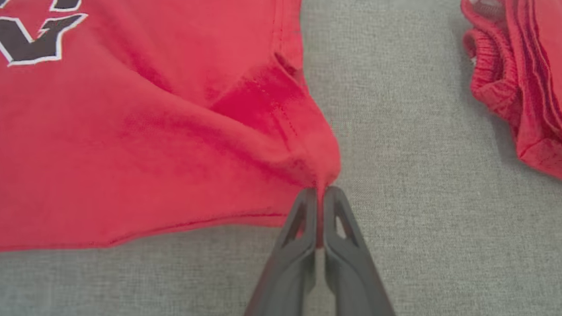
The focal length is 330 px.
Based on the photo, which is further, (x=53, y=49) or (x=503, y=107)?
(x=53, y=49)

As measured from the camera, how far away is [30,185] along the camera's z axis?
0.176 m

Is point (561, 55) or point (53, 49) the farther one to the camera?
point (53, 49)

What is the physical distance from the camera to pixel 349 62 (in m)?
0.216

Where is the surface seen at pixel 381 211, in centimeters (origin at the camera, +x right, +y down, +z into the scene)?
(5.6, 2.9, 17.2)

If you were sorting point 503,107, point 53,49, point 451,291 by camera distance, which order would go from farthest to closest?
point 53,49
point 503,107
point 451,291

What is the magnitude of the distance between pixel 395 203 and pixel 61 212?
0.562 ft

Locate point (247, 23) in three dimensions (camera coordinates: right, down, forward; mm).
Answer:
(-20, -84, 216)

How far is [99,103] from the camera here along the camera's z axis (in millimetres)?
186

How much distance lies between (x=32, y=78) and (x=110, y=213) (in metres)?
0.092

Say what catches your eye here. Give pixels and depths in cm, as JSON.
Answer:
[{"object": "garment", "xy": [106, 124], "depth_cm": 18.3}]

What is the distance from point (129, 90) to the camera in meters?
0.183

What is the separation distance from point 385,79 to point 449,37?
0.070 metres

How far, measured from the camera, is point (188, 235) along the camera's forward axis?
0.169 m

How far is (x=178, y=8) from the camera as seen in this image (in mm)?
223

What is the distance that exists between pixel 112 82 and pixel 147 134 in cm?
3.5

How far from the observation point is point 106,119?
184 mm

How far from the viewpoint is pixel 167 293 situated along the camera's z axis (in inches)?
6.22
